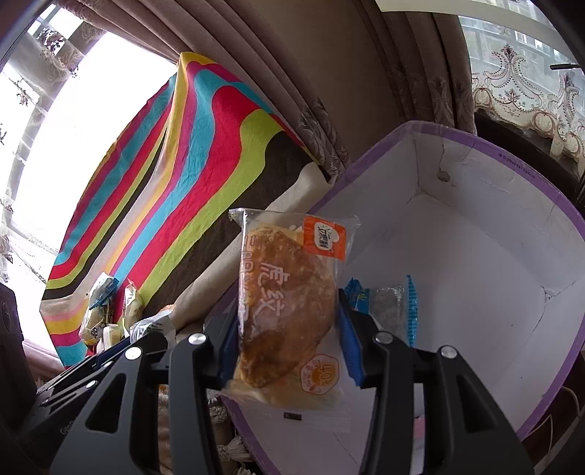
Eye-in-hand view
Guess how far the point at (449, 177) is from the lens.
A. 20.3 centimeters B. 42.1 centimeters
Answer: A. 20.3 centimeters
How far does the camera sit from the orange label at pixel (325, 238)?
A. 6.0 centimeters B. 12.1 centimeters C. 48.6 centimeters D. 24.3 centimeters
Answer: B. 12.1 centimeters
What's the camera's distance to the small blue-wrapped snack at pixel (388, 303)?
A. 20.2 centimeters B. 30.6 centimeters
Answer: A. 20.2 centimeters
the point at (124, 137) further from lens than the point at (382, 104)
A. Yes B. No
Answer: B. No
